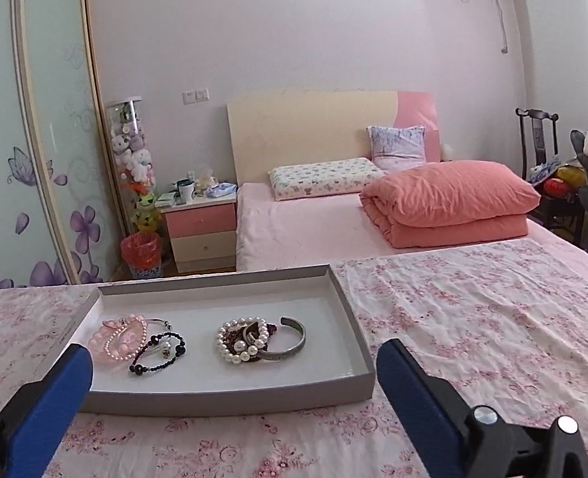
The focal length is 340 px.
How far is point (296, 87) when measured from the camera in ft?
6.961

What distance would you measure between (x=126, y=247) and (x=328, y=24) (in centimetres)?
198.8

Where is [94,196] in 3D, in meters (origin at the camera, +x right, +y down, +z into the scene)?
(-1.210, -0.269, 1.836)

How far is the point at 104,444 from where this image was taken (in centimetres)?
21.8

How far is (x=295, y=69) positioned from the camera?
6.819 ft

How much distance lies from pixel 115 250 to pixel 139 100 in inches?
40.12

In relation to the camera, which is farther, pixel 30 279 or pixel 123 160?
pixel 123 160

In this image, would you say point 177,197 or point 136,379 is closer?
point 136,379

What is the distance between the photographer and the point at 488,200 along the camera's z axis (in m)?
1.145

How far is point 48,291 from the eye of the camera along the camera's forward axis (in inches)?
18.65

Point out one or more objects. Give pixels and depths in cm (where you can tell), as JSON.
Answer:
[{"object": "shallow grey tray", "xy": [358, 357], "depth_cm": 30.6}, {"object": "pearl bracelet", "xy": [241, 343]}, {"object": "silver cuff", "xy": [289, 337], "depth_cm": 35.5}, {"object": "black bead bracelet", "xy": [157, 355]}, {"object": "floral cloth", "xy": [486, 329], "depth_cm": 33.3}]

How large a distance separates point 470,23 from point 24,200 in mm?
3193

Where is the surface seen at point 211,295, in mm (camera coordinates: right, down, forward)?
(-106, 74, 431)

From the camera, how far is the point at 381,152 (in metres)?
2.152

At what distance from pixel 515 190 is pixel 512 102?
1843mm

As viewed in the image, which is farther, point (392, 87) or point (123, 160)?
point (392, 87)

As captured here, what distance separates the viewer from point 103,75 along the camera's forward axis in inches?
74.10

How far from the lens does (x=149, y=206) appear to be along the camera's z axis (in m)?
2.030
